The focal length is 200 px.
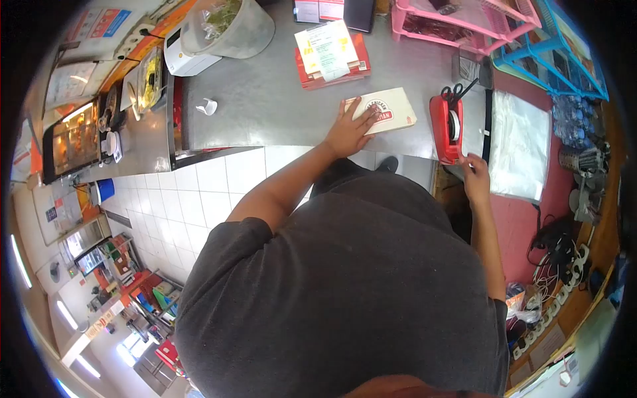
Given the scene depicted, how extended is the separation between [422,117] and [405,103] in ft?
0.33

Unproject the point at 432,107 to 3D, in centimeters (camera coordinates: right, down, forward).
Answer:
(31.4, -29.0, 46.5)

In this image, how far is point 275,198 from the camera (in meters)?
0.37

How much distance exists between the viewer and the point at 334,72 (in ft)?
1.12

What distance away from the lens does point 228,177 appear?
157.6 cm

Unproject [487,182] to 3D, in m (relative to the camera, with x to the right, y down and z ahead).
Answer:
(0.377, -0.063, 0.351)

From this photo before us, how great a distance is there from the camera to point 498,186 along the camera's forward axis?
451mm

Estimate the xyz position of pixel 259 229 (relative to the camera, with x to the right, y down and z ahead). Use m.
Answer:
(-0.073, 0.023, 0.228)

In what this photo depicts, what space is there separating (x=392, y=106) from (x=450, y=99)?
158mm

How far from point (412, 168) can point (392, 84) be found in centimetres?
85.2

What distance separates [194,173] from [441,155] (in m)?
1.95

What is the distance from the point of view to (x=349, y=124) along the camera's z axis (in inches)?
19.17

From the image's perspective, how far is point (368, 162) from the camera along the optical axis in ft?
4.14

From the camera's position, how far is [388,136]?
0.55 metres

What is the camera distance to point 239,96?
59.1 centimetres

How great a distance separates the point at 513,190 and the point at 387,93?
51.3cm

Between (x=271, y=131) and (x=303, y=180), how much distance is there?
0.28 m

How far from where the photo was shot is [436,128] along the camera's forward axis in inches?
19.03
